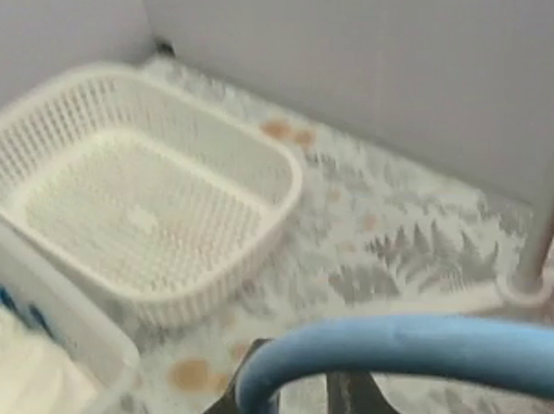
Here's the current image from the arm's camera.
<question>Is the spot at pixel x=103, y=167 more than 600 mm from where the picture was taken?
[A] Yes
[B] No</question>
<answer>[A]</answer>
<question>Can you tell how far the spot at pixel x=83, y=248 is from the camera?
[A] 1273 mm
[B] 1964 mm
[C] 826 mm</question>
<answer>[C]</answer>
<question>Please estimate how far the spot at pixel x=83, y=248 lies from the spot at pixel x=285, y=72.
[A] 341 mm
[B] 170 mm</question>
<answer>[A]</answer>
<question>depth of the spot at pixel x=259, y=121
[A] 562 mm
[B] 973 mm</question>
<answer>[B]</answer>
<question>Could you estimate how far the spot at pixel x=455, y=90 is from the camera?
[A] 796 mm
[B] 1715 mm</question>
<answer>[A]</answer>
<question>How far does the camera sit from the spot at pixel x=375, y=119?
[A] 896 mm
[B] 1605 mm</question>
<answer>[A]</answer>
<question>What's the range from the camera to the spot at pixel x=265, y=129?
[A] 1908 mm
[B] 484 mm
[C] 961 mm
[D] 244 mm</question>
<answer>[C]</answer>
